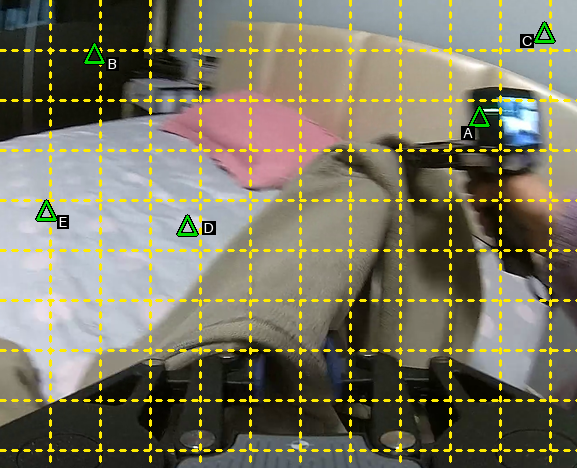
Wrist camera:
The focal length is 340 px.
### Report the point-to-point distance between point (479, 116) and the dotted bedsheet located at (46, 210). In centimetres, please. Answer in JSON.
{"result_cm": 81.9}

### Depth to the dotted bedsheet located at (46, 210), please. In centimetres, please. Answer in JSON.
{"result_cm": 63.7}

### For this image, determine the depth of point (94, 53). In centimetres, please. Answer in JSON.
{"result_cm": 175.8}

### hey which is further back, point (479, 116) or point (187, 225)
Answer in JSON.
{"result": "point (187, 225)"}

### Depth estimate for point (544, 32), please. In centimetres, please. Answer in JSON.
{"result_cm": 68.2}

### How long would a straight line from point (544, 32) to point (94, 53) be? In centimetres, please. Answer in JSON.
{"result_cm": 238.7}

